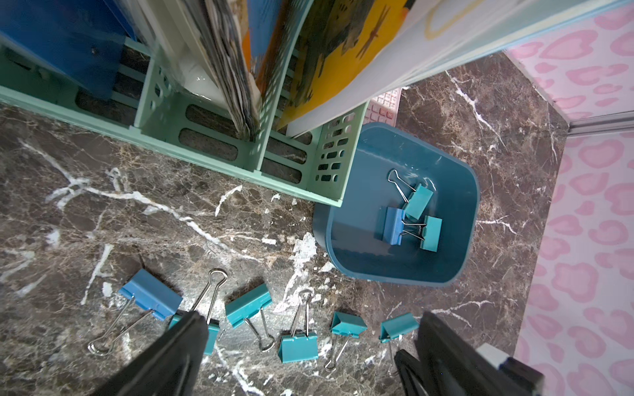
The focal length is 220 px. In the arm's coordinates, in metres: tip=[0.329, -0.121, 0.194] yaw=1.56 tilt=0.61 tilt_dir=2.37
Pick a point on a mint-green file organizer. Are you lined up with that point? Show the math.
Mint-green file organizer: pixel (205, 136)
Going straight down, the gripper lands at: (242, 238)
Gap right in the image ≈ -0.036 m
Gap up in the image ≈ 0.106 m
Image right, in the arm's axes = (cos(yaw), sin(yaw)) = (cos(1.56), sin(1.56)) = (0.011, 1.000)
Image up, in the arm's axes = (-sin(yaw), cos(yaw)) = (-1.000, 0.011)
Move = gap right × image right + gap up × image up = -0.036 × (0.011, 1.000) + 0.106 × (-1.000, 0.011) = (-0.106, -0.035) m
Target = tip + move = (0.329, -0.121) + (-0.106, -0.035) = (0.223, -0.156) m
Length of the move = √((-0.106)² + (-0.035)²) = 0.112 m
Lined up (within 0.02 m)? 0.112 ≥ 0.02, so no
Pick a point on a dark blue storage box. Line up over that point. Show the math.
Dark blue storage box: pixel (363, 161)
Going straight down, the gripper lands at: (242, 238)
Gap right in the image ≈ 0.168 m
Gap up in the image ≈ 0.089 m
Image right, in the arm's axes = (cos(yaw), sin(yaw)) = (cos(1.56), sin(1.56)) = (0.011, 1.000)
Image up, in the arm's axes = (-sin(yaw), cos(yaw)) = (-1.000, 0.011)
Move = gap right × image right + gap up × image up = 0.168 × (0.011, 1.000) + 0.089 × (-1.000, 0.011) = (-0.087, 0.169) m
Target = tip + move = (0.329, -0.121) + (-0.087, 0.169) = (0.242, 0.048) m
Length of the move = √((-0.087)² + 0.169²) = 0.190 m
Lined up before the move (within 0.02 m)? 0.190 ≥ 0.02, so no
